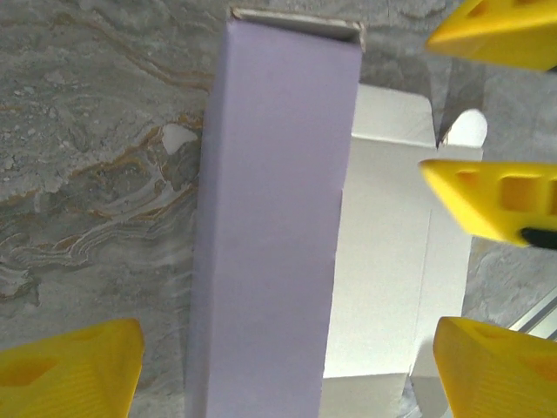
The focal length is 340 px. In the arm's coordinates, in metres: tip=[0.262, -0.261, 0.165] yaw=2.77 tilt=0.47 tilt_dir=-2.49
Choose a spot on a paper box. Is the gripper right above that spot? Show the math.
Paper box: at (279, 115)
Spot straight below the gripper: (280, 327)
Error right in the picture ~ -0.001 m
Error up in the picture ~ 0.061 m
Picture right, in the arm's axes = (cos(yaw), sin(yaw)) = (cos(2.77), sin(2.77)) = (-0.932, 0.363)
Picture up, in the arm's axes = (-sin(yaw), cos(yaw)) = (-0.363, -0.932)
Move = error right * picture right + error up * picture up = -0.001 * (-0.932, 0.363) + 0.061 * (-0.363, -0.932) = (-0.021, -0.057) m
New position = tip + move = (0.262, -0.261) + (-0.021, -0.057) = (0.241, -0.318) m
Length of the move = sqrt((-0.021)**2 + (-0.057)**2) = 0.061 m
Lined up (within 0.02 m)? 0.061 >= 0.02, so no
